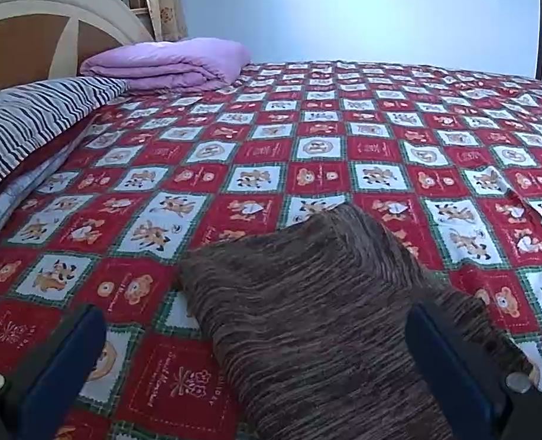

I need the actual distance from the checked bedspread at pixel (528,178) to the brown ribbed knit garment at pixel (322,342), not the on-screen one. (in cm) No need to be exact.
50
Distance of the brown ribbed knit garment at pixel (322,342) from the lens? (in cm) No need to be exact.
25
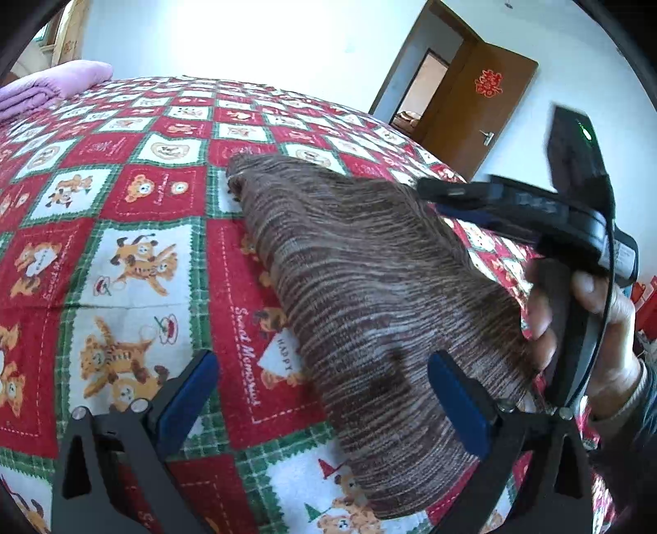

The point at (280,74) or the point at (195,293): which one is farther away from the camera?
point at (280,74)
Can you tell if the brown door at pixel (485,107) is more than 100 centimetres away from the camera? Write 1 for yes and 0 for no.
1
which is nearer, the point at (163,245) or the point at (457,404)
point at (457,404)
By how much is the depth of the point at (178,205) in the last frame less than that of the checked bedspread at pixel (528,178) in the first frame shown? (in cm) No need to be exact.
32
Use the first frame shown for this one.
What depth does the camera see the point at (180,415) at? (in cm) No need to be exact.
23
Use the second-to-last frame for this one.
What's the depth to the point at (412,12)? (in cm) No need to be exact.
186
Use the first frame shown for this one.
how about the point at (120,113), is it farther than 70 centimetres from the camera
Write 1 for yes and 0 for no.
1
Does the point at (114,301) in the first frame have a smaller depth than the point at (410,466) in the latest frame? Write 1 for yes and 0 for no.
0
